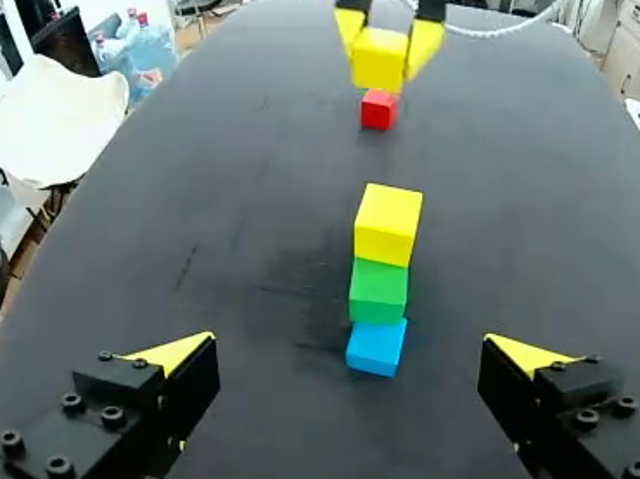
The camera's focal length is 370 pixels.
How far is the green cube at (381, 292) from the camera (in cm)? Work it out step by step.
True size ≈ 3.0 cm
Edges: (349, 289), (406, 295)
Apparent size = √((406 − 349)² + (295 − 289)²) = 57 px
Depth = focal length × true size ÷ apparent size = 370 × 3.0 ÷ 57 = 19.5 cm
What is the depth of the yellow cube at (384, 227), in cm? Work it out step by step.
True size ≈ 4.0 cm
Edges: (378, 260), (393, 187)
Apparent size = √((393 − 378)² + (260 − 187)²) = 75 px
Depth = focal length × true size ÷ apparent size = 370 × 4.0 ÷ 75 = 19.7 cm
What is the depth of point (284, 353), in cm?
22.4
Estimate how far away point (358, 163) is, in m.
0.339
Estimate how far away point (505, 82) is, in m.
0.443
